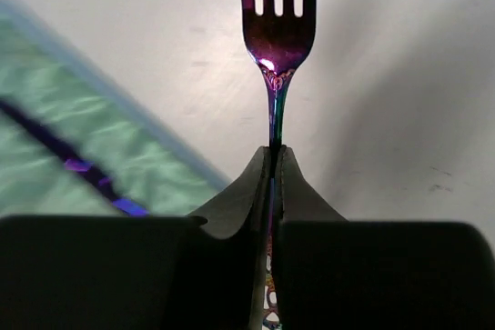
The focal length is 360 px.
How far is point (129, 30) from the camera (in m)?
0.244
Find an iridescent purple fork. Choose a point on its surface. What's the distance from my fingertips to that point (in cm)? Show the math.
Where the fingertips would meet: pixel (276, 157), depth ≈ 14.9 cm
Iridescent purple fork: pixel (277, 39), depth ≈ 12.7 cm
Ahead = object depth - fingertip depth = 12.7 - 14.9 = -2.2 cm
Right of the fingertips ≈ 0.2 cm
Down from the fingertips ≈ -4.4 cm
Distance = sqrt(ahead^2 + right^2 + down^2) = sqrt((-2.2)^2 + 0.2^2 + (-4.4)^2) = 4.9 cm
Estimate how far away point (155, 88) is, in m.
0.250
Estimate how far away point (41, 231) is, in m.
0.033
